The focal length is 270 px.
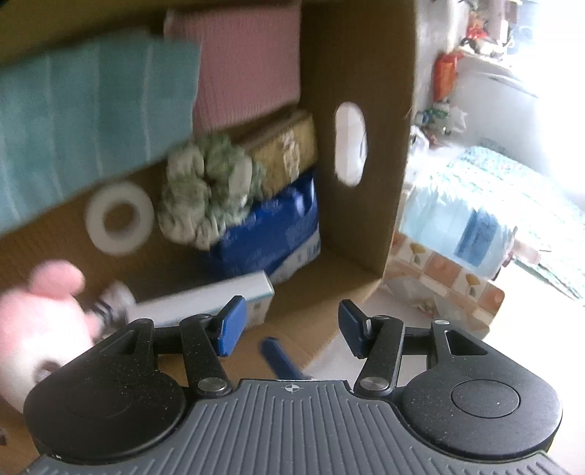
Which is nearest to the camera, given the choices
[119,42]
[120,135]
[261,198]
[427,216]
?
[119,42]

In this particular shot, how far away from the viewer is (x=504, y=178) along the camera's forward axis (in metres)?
1.315

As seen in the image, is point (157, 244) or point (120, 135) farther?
point (157, 244)

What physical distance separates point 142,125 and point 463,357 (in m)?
0.160

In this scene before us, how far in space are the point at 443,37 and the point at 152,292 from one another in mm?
2241

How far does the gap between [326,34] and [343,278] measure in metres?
0.225

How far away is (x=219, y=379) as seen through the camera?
0.203 feet

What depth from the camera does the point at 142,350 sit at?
0.221ft

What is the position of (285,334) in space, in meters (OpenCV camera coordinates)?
(-0.007, 0.082, 0.231)

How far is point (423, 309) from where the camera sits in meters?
0.689

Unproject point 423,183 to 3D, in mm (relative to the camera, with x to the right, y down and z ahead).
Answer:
(451, -202, 864)

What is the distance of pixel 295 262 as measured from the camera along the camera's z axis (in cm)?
24.5

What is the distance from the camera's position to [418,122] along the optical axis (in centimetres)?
153.1

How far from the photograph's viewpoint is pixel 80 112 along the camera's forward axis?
0.088 metres

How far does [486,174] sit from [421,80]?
0.706 metres

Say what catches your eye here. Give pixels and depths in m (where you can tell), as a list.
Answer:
- white ring (119,219)
- blue-and-white pack (270,234): 0.206 m
- teal cloth (84,135): 0.095 m
- gold pack (289,150): 0.202 m
- green scrunchie (209,190): 0.160 m
- water bottle (457,227)

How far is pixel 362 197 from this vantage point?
0.782 feet

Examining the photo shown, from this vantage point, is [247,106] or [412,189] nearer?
[247,106]
